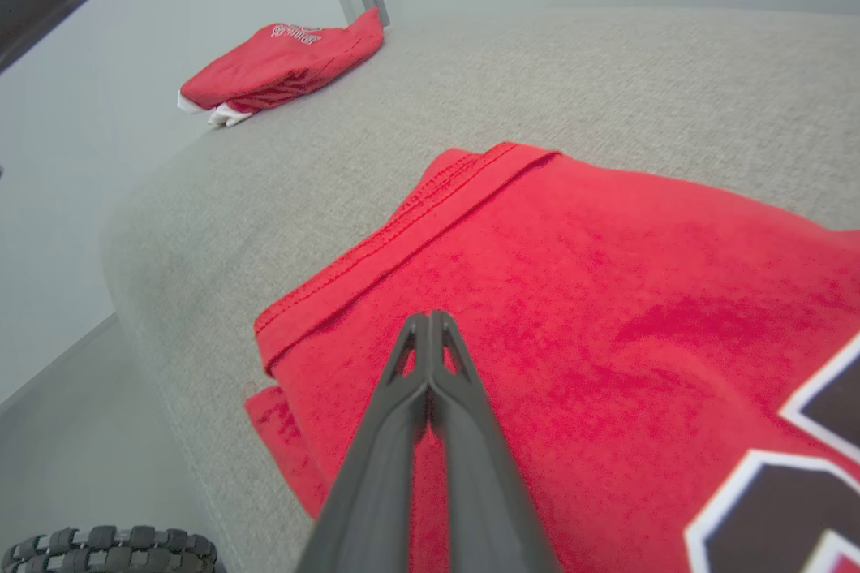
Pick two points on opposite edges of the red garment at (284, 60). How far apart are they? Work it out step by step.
Physical size ≈ 23.4 cm
Endpoints: (188, 99), (380, 23)
Size in the image = √((380 − 188)² + (99 − 23)²) = 206 px
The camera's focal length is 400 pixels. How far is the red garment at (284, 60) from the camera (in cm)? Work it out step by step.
Depth = focal length × physical size ÷ size in the image = 400 × 23.4 ÷ 206 = 45.4 cm
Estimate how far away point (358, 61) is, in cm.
41.1
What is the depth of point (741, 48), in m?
0.23
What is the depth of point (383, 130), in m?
0.29
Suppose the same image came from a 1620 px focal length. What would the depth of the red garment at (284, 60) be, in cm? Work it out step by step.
Depth = focal length × physical size ÷ size in the image = 1620 × 23.4 ÷ 206 = 184.0 cm
